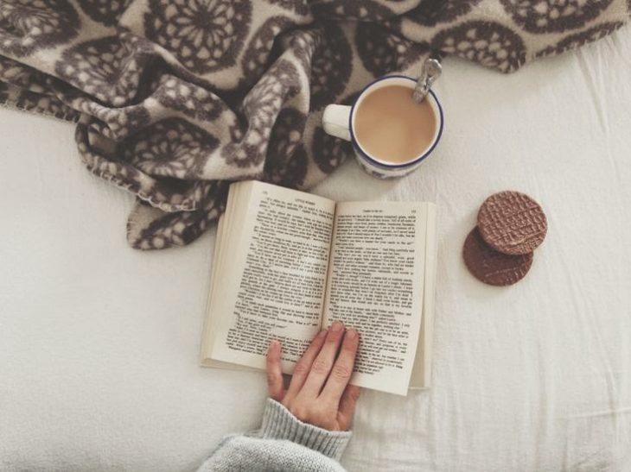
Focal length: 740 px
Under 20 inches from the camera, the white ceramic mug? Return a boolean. false
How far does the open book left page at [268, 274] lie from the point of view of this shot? 27.8 inches
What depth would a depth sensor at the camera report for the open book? 28.2 inches
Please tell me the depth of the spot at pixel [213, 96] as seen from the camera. 28.5 inches
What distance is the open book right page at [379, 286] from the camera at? 27.7 inches
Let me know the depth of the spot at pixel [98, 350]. 27.7 inches
